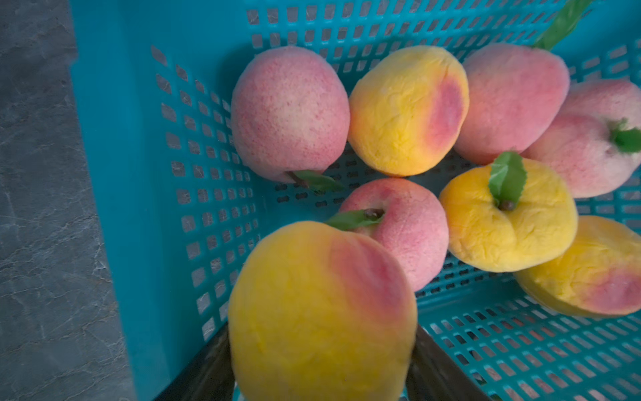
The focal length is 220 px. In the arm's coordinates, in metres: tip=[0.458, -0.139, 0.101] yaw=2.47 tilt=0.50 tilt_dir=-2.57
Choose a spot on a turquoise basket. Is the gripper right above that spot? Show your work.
Turquoise basket: at (188, 211)
Going straight down, the gripper lands at: (318, 330)
Error right in the image ~ -0.053 m
Error up in the image ~ 0.047 m
Image right, in the arm's axes = (cos(yaw), sin(yaw)) = (cos(2.47), sin(2.47)) = (-0.783, 0.622)
Image up, in the arm's axes = (-sin(yaw), cos(yaw)) = (-0.622, -0.783)
Move = error right * image right + error up * image up = -0.053 * (-0.783, 0.622) + 0.047 * (-0.622, -0.783) = (0.012, -0.070) m
Goal = tip + move = (0.458, -0.139) + (0.012, -0.070) = (0.470, -0.209) m
Length of the move = sqrt(0.012**2 + (-0.070)**2) = 0.071 m
Lined up (within 0.02 m)? 0.071 >= 0.02, so no
